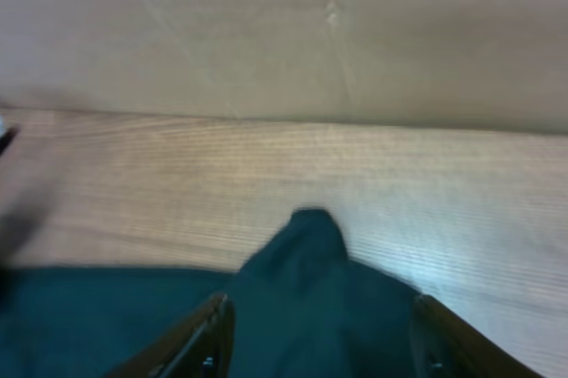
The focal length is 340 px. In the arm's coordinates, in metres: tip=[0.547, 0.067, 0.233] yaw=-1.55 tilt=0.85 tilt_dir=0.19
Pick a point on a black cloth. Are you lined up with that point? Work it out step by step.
Black cloth: at (322, 309)
Spot straight below the gripper: (367, 327)
Gap right in the image ≈ -0.040 m
Gap up in the image ≈ 0.015 m
Image right, in the arm's axes = (cos(yaw), sin(yaw)) = (cos(-1.55), sin(-1.55)) = (0.021, -1.000)
Image up, in the arm's axes = (-sin(yaw), cos(yaw)) = (1.000, 0.021)
Move = gap right · image right + gap up · image up = -0.040 · (0.021, -1.000) + 0.015 · (1.000, 0.021) = (0.014, 0.040) m
New position = tip + move = (0.547, 0.067) + (0.014, 0.040) = (0.561, 0.107) m
Length of the move = √(0.014² + 0.040²) = 0.042 m
Lined up (within 0.02 m)? 0.042 ≥ 0.02, so no
